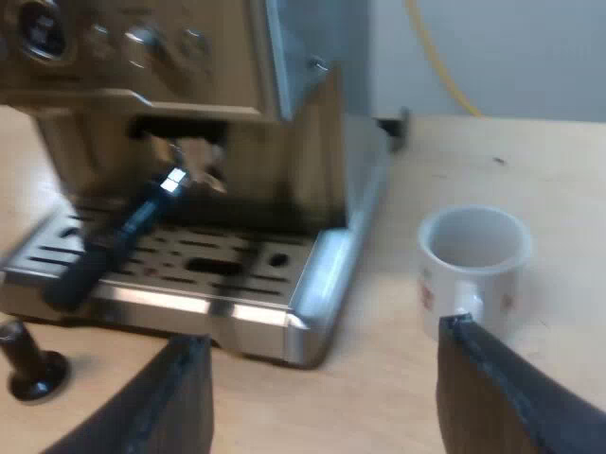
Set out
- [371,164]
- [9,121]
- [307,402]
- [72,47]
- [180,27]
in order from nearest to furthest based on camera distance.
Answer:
[180,27]
[72,47]
[307,402]
[371,164]
[9,121]

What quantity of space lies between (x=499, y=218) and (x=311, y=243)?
6.39 inches

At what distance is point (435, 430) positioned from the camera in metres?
0.435

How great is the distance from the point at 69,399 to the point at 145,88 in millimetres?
277

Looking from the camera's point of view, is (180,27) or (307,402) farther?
(307,402)

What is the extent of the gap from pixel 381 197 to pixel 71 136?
32.9cm

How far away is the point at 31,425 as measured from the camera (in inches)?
18.67

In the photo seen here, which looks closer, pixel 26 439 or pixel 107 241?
pixel 107 241

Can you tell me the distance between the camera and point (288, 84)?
348 millimetres

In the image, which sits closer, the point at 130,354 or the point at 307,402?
the point at 307,402

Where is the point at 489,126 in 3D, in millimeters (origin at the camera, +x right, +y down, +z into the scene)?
(227, -143, 743)

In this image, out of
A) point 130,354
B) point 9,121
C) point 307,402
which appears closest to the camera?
point 307,402

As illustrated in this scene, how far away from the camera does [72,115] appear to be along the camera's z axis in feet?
1.797

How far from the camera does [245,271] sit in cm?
50.2

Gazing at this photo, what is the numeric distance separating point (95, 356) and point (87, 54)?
276mm

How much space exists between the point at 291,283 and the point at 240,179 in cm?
12.2

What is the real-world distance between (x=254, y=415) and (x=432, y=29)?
909 mm

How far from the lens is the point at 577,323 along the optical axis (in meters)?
0.496

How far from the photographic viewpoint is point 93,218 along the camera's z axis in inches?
23.09

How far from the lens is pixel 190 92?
36.1 cm

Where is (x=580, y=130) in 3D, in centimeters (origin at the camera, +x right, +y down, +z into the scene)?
(32.9, -13.1, 71.4)

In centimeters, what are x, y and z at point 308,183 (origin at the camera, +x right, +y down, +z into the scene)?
(-0.3, -4.9, 52.4)

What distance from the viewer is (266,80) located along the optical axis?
33.6 centimetres
